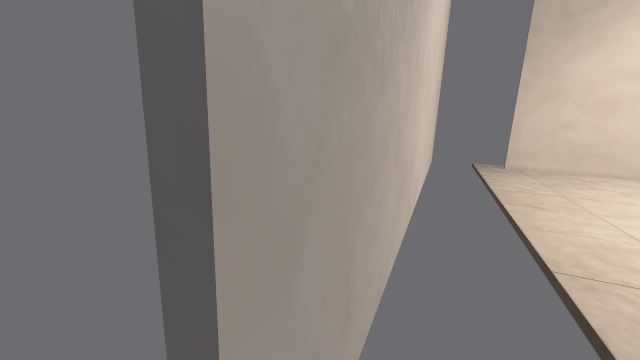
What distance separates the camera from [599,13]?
3.494 meters

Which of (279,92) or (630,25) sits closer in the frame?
(279,92)

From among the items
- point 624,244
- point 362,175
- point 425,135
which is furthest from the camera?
point 425,135

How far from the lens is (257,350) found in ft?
0.850

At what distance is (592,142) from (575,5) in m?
1.794

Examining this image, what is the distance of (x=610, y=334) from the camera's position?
0.854 meters

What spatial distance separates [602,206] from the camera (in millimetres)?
2307

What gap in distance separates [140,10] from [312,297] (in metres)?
0.347

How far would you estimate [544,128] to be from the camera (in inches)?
154.37

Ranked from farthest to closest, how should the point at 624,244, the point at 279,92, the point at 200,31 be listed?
the point at 624,244
the point at 279,92
the point at 200,31

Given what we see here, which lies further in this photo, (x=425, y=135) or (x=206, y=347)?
(x=425, y=135)

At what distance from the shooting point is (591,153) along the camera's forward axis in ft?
12.346

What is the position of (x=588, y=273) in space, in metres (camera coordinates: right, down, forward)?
(1.177, 0.410, 1.214)

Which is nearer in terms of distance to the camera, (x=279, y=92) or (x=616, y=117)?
(x=279, y=92)

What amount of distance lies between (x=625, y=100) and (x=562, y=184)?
5.224 ft

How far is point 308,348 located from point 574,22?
5.162m

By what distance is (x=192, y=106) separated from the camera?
176mm

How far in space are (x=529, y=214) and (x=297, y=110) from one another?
235.4cm

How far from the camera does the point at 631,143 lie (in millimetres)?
3586

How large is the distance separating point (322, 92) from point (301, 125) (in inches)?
2.51

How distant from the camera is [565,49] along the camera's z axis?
368.4 cm

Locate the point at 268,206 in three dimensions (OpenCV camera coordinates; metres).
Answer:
(-0.046, 0.024, 0.247)

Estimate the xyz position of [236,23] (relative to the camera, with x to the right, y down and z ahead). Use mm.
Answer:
(-56, -105, 185)
